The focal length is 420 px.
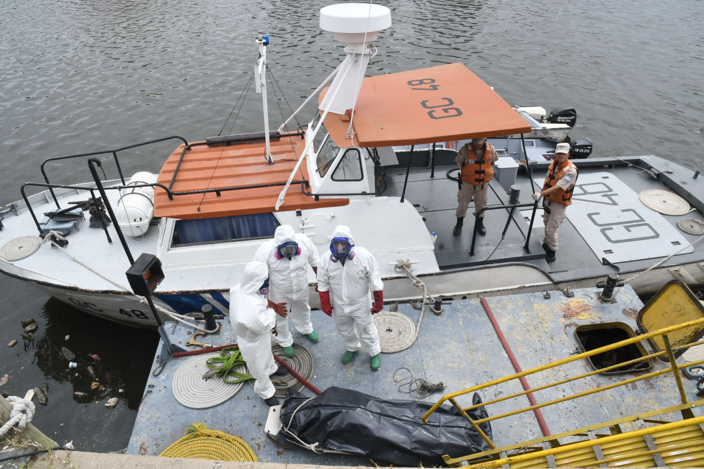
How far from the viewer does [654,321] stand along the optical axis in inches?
179

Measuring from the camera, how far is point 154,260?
4.17 meters

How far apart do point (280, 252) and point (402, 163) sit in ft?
13.6

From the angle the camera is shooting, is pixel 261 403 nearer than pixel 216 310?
Yes

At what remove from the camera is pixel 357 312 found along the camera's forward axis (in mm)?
4254

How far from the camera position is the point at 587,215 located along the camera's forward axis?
22.7ft

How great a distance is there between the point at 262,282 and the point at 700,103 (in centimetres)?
1582

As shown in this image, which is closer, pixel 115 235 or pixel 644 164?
pixel 115 235

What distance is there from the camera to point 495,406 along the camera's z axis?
4.16 m

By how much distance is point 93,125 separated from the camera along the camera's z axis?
1238 cm

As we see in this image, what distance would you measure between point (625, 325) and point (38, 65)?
1903 centimetres

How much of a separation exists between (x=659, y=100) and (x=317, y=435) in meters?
15.4

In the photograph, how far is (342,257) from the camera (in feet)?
13.1

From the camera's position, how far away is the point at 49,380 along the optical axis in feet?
20.1

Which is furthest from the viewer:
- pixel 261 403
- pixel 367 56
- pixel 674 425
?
pixel 367 56

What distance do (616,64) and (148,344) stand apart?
1748 cm

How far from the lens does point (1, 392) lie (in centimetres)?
601

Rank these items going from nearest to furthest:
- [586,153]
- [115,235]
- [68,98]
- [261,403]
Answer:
1. [261,403]
2. [115,235]
3. [586,153]
4. [68,98]

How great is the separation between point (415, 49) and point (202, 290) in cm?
1420

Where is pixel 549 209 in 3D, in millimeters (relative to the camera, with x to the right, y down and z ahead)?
(2764, -355, 5938)

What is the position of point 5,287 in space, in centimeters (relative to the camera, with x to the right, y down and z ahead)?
(-619, 94, 758)

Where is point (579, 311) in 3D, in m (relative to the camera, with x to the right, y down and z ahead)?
(2.70, 0.91, 5.03)
